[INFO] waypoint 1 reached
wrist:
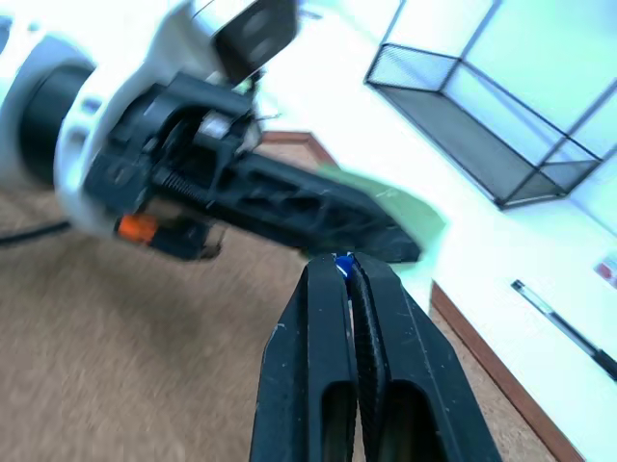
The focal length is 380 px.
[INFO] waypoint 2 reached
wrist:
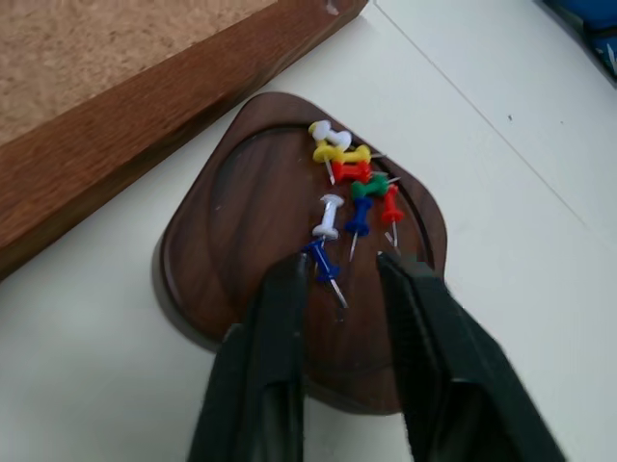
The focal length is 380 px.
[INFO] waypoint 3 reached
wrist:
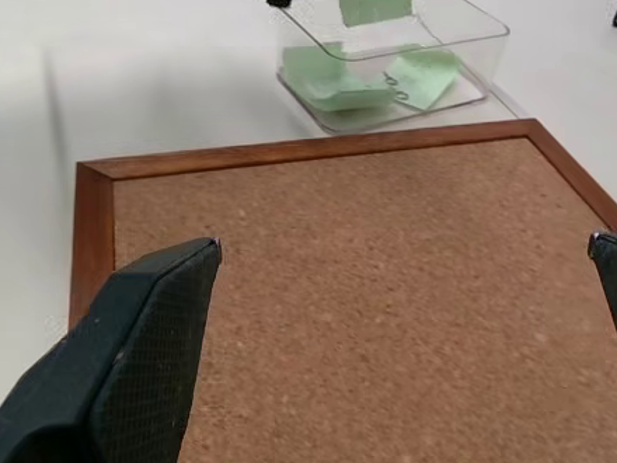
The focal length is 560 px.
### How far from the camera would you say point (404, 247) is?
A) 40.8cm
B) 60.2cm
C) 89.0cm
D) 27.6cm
D

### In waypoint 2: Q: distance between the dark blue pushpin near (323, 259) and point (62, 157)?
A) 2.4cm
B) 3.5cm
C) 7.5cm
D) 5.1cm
C

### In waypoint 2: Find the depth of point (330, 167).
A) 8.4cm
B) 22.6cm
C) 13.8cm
C

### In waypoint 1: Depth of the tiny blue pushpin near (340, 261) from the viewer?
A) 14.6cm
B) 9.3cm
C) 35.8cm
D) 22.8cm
B

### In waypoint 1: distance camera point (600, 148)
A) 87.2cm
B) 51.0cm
B

